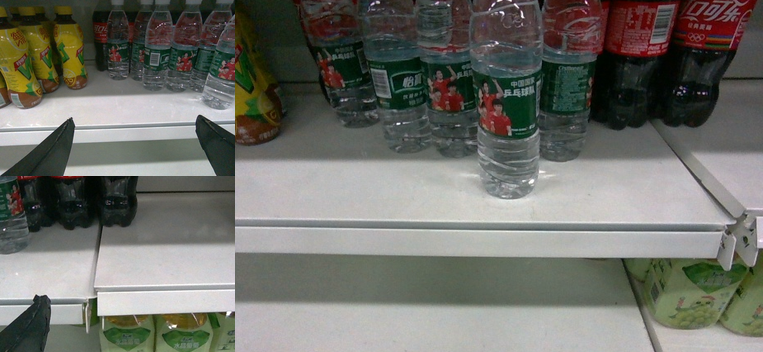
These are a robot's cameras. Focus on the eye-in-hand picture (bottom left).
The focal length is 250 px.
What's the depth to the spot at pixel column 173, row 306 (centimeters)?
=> approximately 31.5 centimeters
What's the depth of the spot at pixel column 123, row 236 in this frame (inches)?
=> approximately 16.7 inches
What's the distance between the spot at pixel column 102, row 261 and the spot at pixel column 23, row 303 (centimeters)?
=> approximately 11.7 centimeters
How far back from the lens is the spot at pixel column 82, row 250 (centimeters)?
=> approximately 41.0 centimeters
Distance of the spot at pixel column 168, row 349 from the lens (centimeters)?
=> approximately 42.3 centimeters
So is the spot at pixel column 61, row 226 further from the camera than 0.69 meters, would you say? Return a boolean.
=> false
